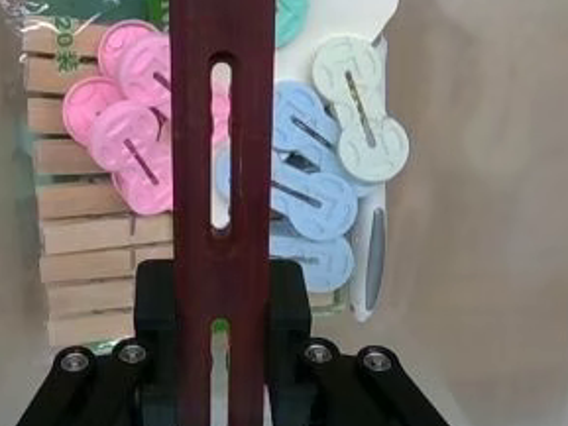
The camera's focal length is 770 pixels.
Verify: the spot at <105, 156> has smaller depth from the camera than the spot at <319, 358>. Yes or no?
no
What distance is the spot at <234, 34> from the camera at, in meters? Roughly is fine.
0.15 metres
Order the spot at <396, 385> and the spot at <154, 59> by distance to the camera: which is closest?
the spot at <396, 385>
How far does the spot at <173, 317> lie from the point of view of this shot, in meters? Roughly is fine.
0.16 metres
please estimate depth for the spot at <335, 375>
Answer in meters. Roughly is fine.
0.15 metres
how far between the spot at <105, 156> and the spot at <319, 358>
Answer in meters. Roughly is fine.
0.13 metres
